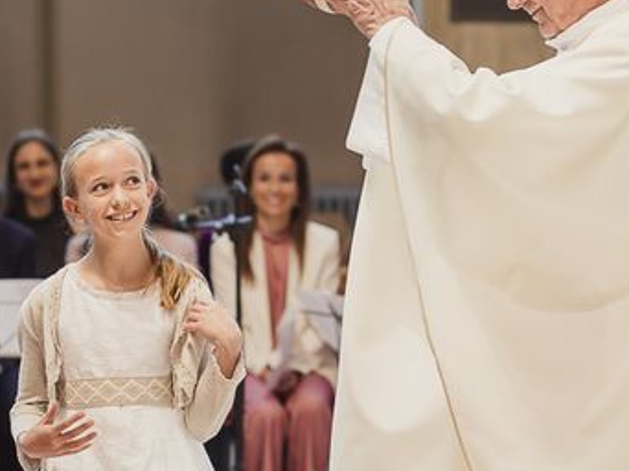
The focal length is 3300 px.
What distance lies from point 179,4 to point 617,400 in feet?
44.3

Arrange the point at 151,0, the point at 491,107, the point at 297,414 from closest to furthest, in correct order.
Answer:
the point at 491,107, the point at 297,414, the point at 151,0

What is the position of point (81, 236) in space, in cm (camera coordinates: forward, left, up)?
(1039, 73, 0)

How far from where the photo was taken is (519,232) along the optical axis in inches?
227

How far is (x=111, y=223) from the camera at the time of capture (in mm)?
6354

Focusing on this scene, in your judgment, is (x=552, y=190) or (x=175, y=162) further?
(x=175, y=162)

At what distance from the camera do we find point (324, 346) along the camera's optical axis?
11011 mm

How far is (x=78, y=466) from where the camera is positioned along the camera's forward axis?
6.38m

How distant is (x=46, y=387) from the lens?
6.48 m

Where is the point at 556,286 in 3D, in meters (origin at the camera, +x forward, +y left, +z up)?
(5.80, -0.43, -0.09)

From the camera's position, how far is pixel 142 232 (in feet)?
21.5

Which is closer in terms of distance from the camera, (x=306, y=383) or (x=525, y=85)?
(x=525, y=85)

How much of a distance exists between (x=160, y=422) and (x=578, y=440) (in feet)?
3.21

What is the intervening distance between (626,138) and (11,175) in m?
6.23

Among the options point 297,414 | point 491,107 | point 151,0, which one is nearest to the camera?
point 491,107

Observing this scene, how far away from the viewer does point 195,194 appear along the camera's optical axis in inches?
737

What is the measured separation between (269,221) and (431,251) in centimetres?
547

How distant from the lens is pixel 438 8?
12952 mm

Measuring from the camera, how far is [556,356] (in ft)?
19.1

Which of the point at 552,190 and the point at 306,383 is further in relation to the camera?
the point at 306,383

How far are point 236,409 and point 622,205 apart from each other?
4.72 meters

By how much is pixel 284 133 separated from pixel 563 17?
13.5 m

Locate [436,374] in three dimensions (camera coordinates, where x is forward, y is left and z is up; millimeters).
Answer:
(5850, -217, -246)
